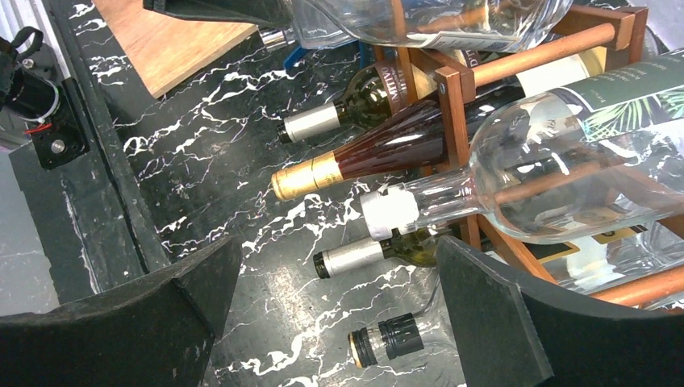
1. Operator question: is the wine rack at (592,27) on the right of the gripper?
Yes.
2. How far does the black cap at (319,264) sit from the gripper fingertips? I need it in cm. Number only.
20.7
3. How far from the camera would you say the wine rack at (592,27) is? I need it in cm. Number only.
22.4
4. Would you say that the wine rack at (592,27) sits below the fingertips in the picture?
No.
